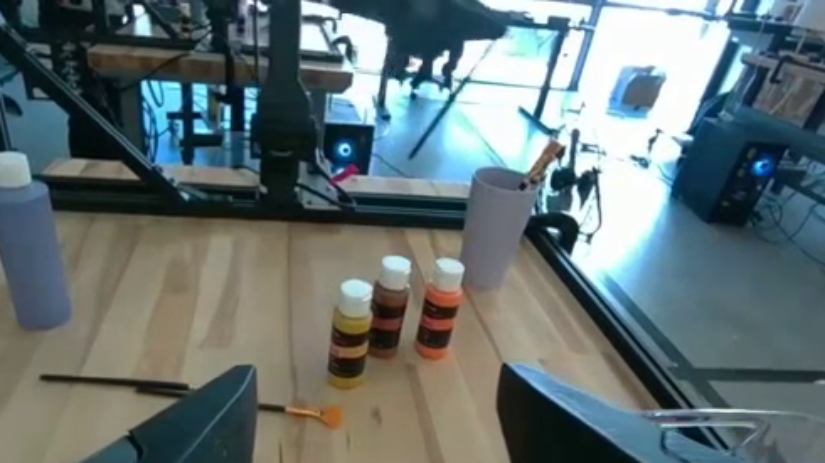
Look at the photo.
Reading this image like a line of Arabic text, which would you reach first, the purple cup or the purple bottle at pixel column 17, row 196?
The purple cup.
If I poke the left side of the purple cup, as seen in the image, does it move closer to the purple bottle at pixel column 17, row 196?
No.
